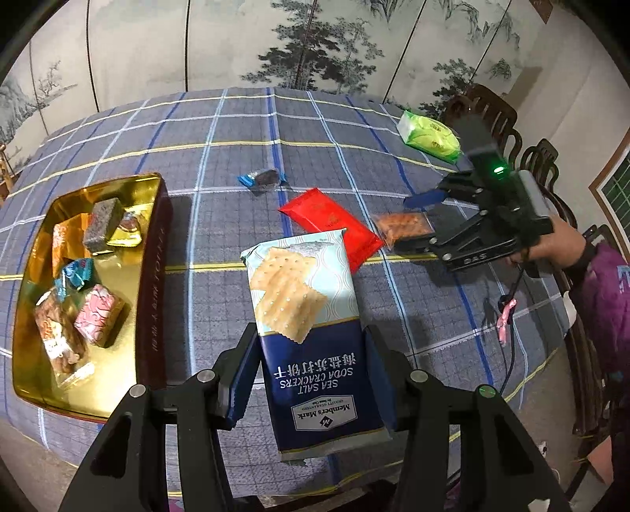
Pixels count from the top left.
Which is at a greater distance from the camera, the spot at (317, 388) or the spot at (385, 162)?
The spot at (385, 162).

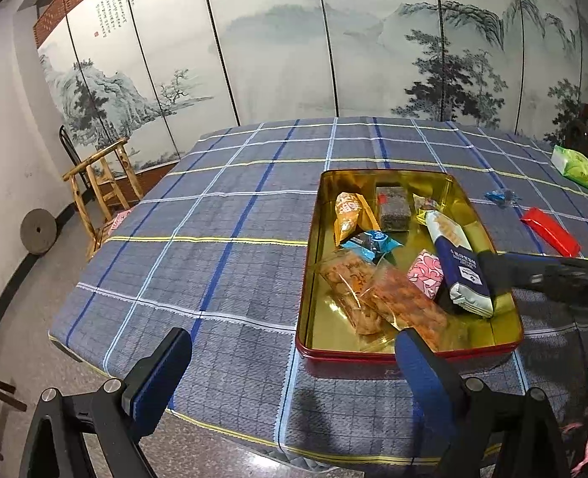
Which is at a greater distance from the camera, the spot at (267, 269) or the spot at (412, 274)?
The spot at (267, 269).

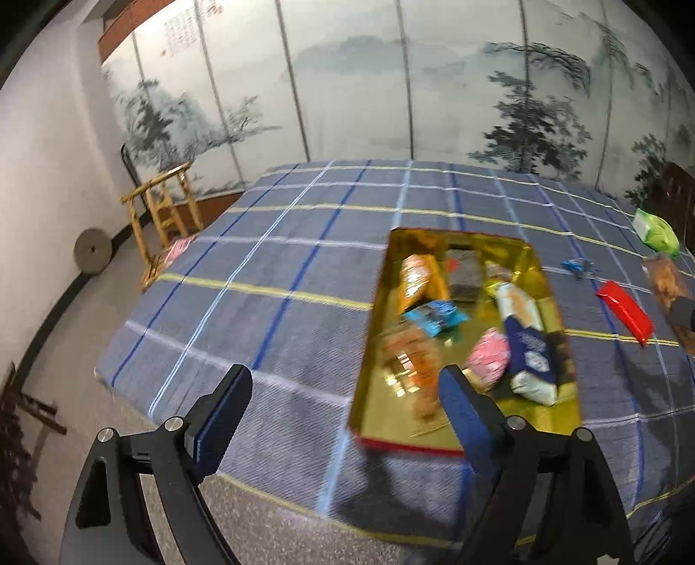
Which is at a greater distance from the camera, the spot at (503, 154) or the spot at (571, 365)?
The spot at (503, 154).

